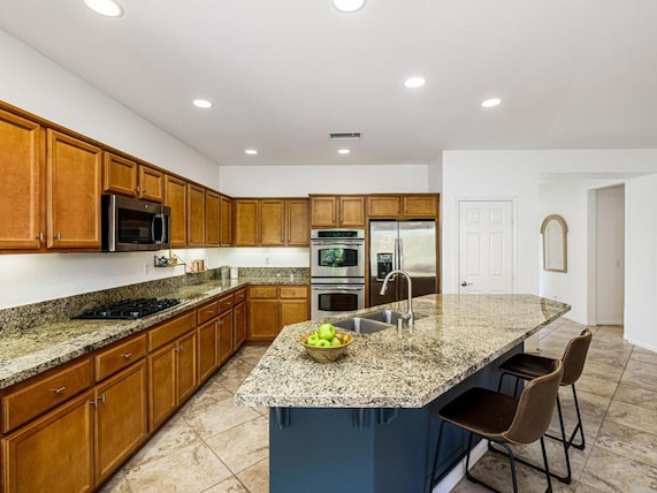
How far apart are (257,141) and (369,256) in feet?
6.96

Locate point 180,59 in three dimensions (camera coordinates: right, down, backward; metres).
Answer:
(-1.01, -1.27, -2.23)

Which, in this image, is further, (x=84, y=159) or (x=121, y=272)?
(x=121, y=272)

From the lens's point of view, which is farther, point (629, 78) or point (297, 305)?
point (297, 305)

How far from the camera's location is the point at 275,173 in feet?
17.4

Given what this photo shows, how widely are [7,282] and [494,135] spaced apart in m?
4.52

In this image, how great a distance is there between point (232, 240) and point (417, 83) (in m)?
3.49

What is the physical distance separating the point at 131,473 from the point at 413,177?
475 centimetres

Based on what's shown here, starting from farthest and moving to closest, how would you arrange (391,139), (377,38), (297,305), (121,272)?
(297,305), (391,139), (121,272), (377,38)

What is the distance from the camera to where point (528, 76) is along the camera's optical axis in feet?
7.88

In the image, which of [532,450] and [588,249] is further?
[588,249]

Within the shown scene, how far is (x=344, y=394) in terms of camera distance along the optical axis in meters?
1.19

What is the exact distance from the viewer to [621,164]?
4222 millimetres

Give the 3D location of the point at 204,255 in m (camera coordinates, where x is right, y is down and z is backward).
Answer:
(-1.78, 0.12, -4.70)

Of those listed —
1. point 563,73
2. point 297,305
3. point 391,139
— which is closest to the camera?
point 563,73

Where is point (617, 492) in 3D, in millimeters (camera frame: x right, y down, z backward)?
(1766, 1501, -1922)

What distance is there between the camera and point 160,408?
2552mm

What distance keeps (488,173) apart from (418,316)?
281 centimetres

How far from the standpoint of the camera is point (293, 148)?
4.28 m

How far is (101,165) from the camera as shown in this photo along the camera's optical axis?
231 centimetres

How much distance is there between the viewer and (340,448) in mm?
1429

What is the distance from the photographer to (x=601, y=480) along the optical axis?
2014mm

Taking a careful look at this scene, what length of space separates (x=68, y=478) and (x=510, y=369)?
2679mm
